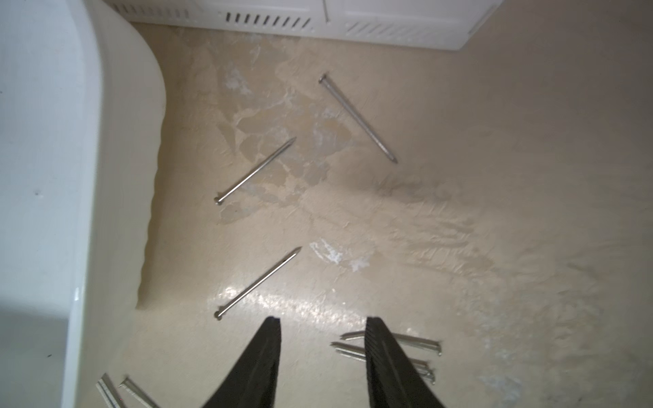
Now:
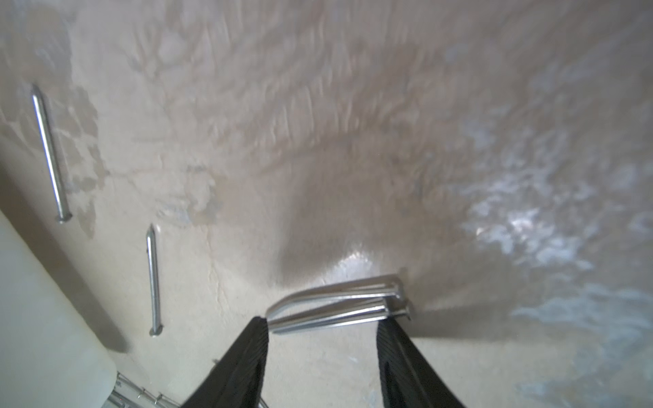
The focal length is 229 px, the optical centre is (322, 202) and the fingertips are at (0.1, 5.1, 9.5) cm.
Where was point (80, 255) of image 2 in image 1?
[191, 226]
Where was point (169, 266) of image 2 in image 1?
[286, 275]
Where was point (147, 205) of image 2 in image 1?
[310, 236]
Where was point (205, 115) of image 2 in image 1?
[395, 226]
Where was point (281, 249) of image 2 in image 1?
[385, 303]
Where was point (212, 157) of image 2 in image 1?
[382, 242]
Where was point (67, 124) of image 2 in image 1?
[294, 166]
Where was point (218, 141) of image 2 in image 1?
[392, 239]
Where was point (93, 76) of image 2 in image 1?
[342, 167]
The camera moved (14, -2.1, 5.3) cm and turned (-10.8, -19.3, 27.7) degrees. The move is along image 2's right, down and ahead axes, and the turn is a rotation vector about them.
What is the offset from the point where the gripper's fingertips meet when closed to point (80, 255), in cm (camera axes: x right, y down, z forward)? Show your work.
Match in image 1: (191, 226)
Lens distortion: small
Corrected for the turn = (191, 226) rotated by (10.8, 19.3, -27.7) degrees = (291, 217)
Shift in x = 291 - 80 = 211 px
Pixels from centre = 291 - 322 = -31 px
Depth = (focal length * move right - pixels from centre * move ahead) / shift = (229 * 14 - (-31) * 5.3) / 211 = (3206 - (-164.3)) / 211 = 3370.3 / 211 = 16.0 cm
Right of the camera ~ -17.0 cm
Down from the camera ~ 3.4 cm
Offset = (right, down, depth) - fingertips = (-17.0, 3.4, 16.0) - (0.1, 5.1, 9.5) = (-17.1, -1.7, 6.5) cm
Between the fingers? no
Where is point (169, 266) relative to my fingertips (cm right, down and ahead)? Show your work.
Match in image 1: (286, 275)
Lens distortion: small
Corrected for the turn = (286, 275) rotated by (10.8, 19.3, -27.7) degrees = (389, 222)
Shift in x = 389 - 169 = 220 px
Pixels from centre = 389 - 322 = 67 px
Depth = (focal length * move right - pixels from centre * move ahead) / shift = (229 * 14 - 67 * 5.3) / 220 = (3206 - 355.1) / 220 = 2850.9 / 220 = 13.0 cm
Right of the camera ~ -8.7 cm
Down from the camera ~ 3.4 cm
Offset = (right, down, depth) - fingertips = (-8.7, 3.4, 13.0) - (0.1, 5.1, 9.5) = (-8.8, -1.7, 3.5) cm
Between the fingers? no
